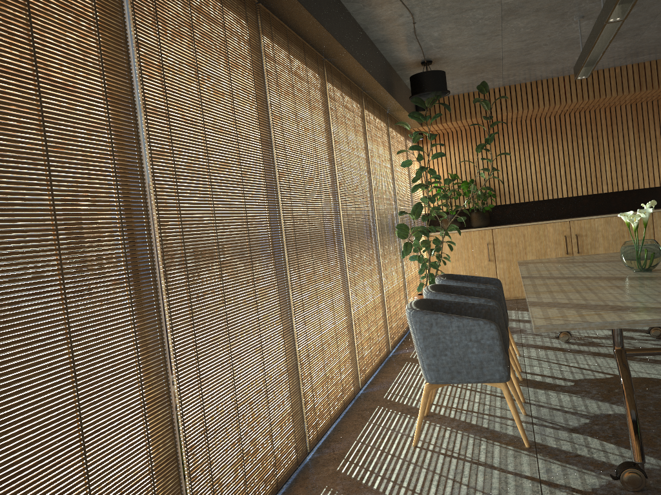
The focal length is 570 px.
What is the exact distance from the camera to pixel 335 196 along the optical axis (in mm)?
5097

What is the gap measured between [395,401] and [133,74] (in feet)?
11.5

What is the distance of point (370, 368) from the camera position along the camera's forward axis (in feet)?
18.6

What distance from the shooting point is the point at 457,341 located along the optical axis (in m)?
3.73

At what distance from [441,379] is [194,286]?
1.91 m

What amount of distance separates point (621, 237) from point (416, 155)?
12.0 ft

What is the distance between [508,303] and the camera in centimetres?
937

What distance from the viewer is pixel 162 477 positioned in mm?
2313

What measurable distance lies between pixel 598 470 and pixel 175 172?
9.21 feet

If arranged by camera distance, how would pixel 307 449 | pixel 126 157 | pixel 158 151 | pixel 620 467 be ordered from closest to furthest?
pixel 126 157, pixel 158 151, pixel 620 467, pixel 307 449

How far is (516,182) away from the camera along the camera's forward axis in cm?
1021

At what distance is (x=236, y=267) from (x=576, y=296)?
213 cm

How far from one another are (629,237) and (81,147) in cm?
913

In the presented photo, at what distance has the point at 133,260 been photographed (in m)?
2.27

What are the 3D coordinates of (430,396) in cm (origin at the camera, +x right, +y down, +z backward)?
(76, 114, -436)

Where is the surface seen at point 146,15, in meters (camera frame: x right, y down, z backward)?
(-0.81, -1.02, -2.53)

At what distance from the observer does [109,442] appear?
204 cm

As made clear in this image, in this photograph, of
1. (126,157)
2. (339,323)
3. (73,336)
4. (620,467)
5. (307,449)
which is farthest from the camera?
(339,323)

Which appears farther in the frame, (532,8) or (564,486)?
(532,8)

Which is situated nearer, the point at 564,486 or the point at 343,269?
the point at 564,486

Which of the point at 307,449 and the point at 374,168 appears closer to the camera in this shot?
the point at 307,449

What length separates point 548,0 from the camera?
5.54 metres

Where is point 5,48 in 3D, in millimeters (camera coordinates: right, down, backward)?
(-1006, -616, -1772)
